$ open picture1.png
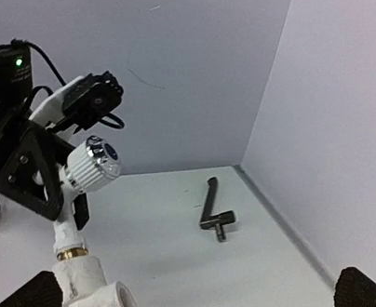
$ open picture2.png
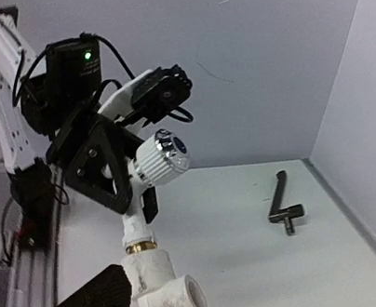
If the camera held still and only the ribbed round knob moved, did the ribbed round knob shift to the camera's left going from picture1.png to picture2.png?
no
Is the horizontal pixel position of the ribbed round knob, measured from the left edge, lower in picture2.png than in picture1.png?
no
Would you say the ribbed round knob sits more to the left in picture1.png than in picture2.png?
yes
